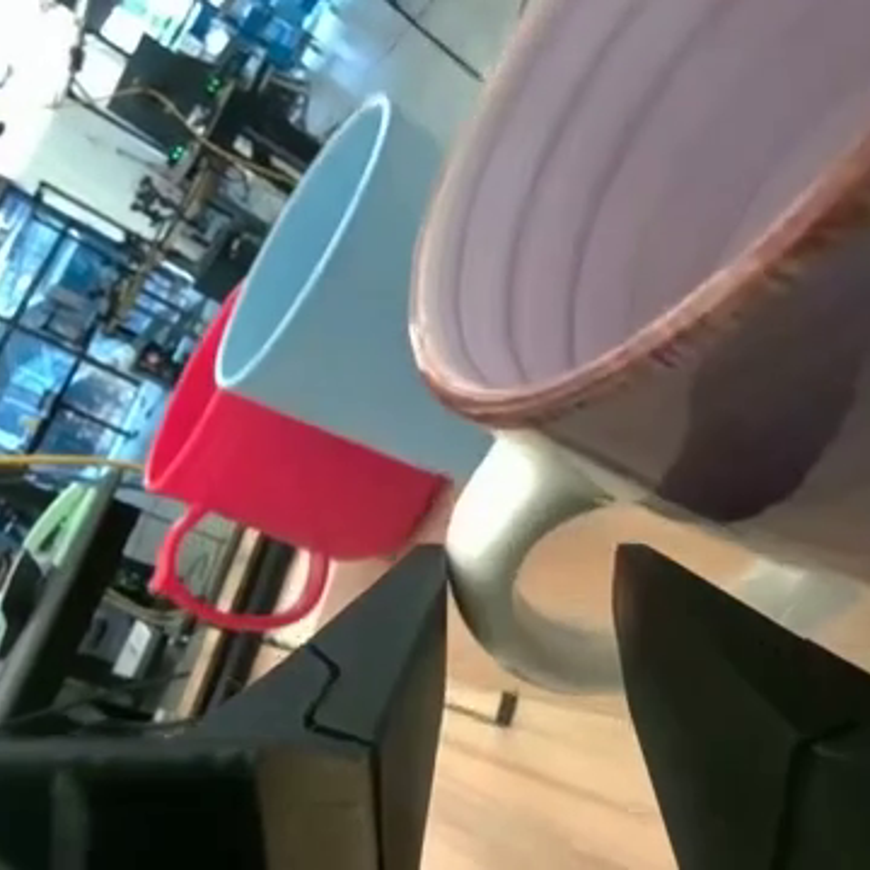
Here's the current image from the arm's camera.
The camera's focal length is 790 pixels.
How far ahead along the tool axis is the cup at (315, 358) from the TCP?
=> Estimated 7.0 cm.
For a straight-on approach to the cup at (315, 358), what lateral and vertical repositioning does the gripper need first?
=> It needs 4.4 cm to the left and 1.2 cm up.
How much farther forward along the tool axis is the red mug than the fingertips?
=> The red mug is 14.7 cm ahead.
